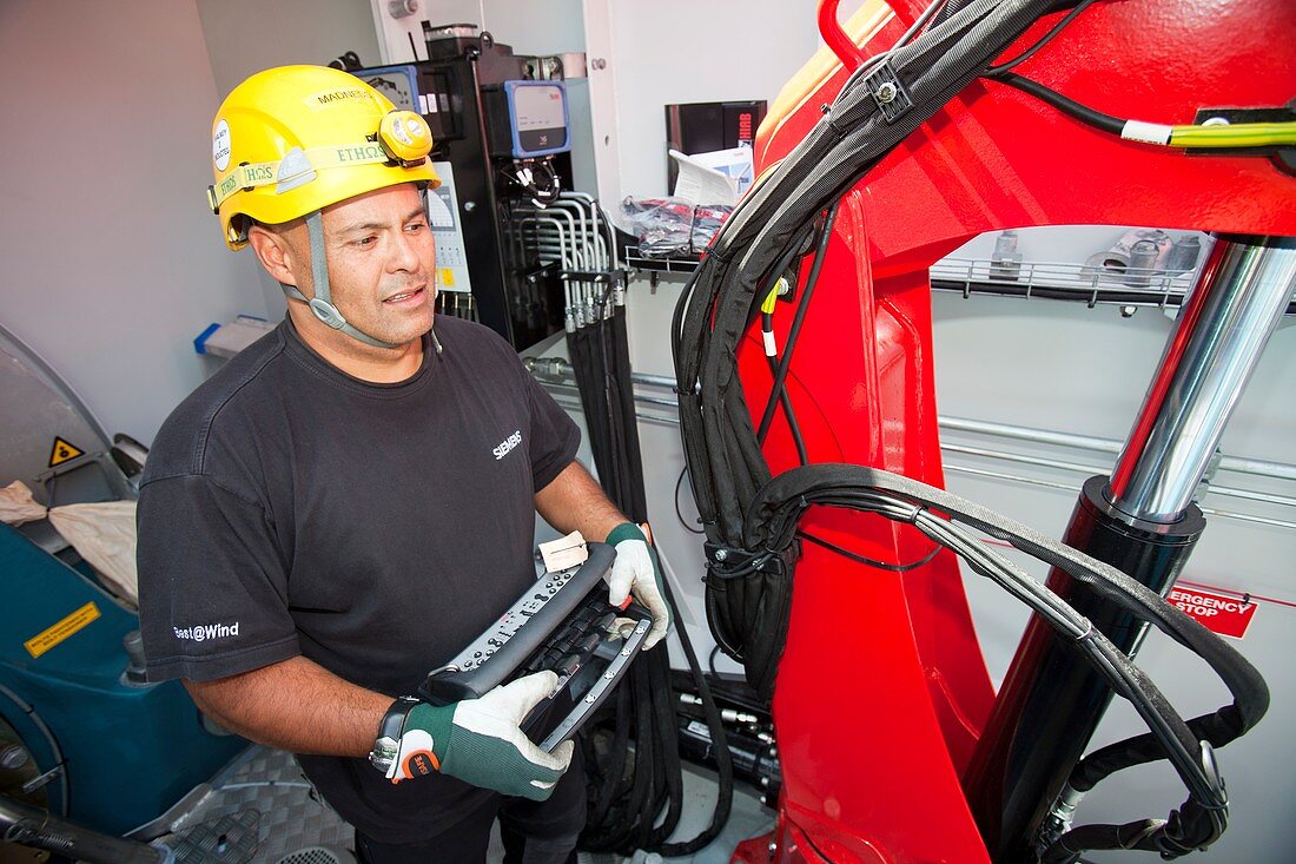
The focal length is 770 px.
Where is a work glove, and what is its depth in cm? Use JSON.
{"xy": [483, 740], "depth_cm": 95.1}
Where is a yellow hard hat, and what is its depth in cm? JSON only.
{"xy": [309, 146], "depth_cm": 94.5}
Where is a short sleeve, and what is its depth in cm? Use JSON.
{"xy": [209, 581], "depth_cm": 91.0}
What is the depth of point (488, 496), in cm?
116.5
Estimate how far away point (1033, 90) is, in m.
0.666
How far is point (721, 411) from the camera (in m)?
0.988
